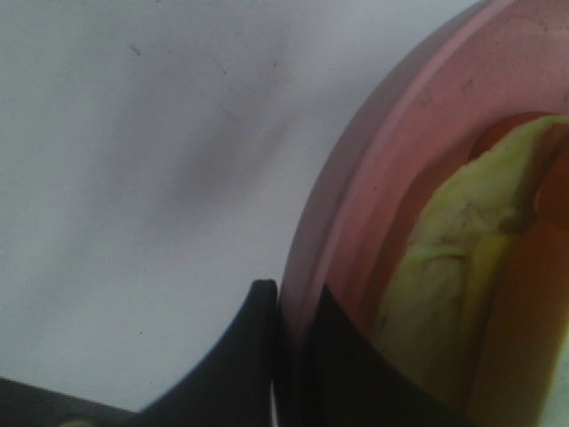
**Checking: how far is the sandwich at (444, 276) from my camera right now? (Unit: mm) Format: JSON**
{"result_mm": 121}

**how far away is the surface at (470, 215) from the camera in this shot
(Unit: mm) Format: JSON**
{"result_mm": 121}

**whether the surface at (191, 237) is farther from the viewer than the surface at (0, 229)
Format: JSON**
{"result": true}

**Find the distance between the surface at (349, 30) and the camera. (Unit: mm) Format: JSON**
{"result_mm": 274}

**Please determine how far apart the surface at (349, 30) and the sandwich at (444, 276) are. (Unit: mm) Format: JSON**
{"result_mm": 196}

**What's the z-distance of the surface at (193, 104) from the camera? (Unit: mm) Format: JSON**
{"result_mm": 235}

**which is deeper the surface at (399, 245) or the surface at (291, 15)
Format: JSON**
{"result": "surface at (291, 15)"}

